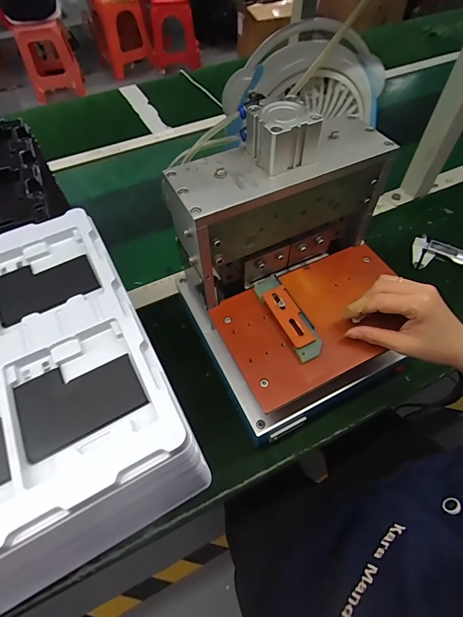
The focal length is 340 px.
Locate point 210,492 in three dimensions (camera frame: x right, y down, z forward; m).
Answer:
(-0.025, 0.214, 0.394)

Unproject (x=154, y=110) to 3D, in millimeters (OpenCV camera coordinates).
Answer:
(-198, -505, 867)

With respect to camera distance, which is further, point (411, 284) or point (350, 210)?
point (350, 210)

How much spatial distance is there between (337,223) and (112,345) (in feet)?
0.971

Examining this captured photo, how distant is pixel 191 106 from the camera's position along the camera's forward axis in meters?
0.964

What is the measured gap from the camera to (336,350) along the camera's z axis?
0.372 meters

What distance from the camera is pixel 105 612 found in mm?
892

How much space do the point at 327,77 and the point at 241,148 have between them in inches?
10.17

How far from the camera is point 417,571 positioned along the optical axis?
193 millimetres

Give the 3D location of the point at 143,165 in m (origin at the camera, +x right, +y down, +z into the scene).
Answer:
(-0.209, -0.338, 0.802)

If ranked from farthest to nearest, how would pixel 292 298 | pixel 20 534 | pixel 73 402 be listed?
pixel 292 298
pixel 73 402
pixel 20 534

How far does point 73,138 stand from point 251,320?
0.791 meters

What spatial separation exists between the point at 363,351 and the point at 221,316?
0.161 m

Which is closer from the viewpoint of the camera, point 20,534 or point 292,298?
point 20,534

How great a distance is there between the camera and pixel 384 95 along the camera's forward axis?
1038mm

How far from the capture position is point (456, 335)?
335 mm

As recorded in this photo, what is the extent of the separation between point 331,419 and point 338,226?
9.57 inches

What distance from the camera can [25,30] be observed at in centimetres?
203.4

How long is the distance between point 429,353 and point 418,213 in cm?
42.4

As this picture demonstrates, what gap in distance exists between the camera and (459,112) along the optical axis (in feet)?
1.978

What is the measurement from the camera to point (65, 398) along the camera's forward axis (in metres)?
0.259

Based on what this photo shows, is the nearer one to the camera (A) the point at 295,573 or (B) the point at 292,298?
(B) the point at 292,298

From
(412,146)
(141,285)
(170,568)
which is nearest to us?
(141,285)
